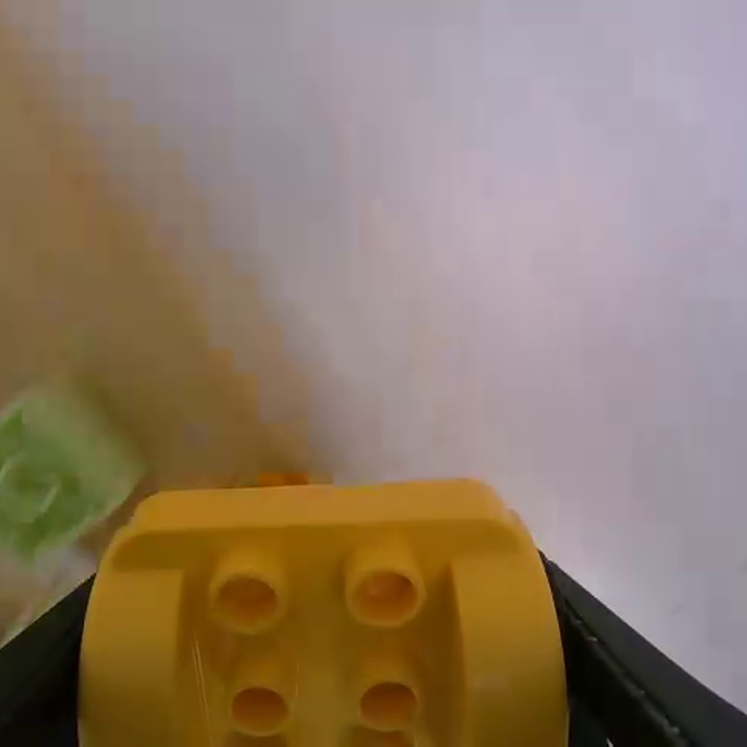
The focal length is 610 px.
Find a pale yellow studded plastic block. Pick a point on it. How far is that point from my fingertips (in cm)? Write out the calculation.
Where the fingertips would meet: pixel (324, 599), depth ≈ 9.5 cm
Pale yellow studded plastic block: pixel (313, 615), depth ≈ 7.5 cm
Forward = object depth − fingertip depth = 7.5 − 9.5 = -2.0 cm
Right of the fingertips ≈ -0.1 cm
Down from the fingertips ≈ -0.5 cm
Total distance = √(forward² + right² + down²) = √((-2.0)² + (-0.1)² + (-0.5)²) = 2.1 cm
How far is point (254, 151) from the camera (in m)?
0.136
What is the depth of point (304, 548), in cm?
7.4
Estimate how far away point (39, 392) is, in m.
0.135
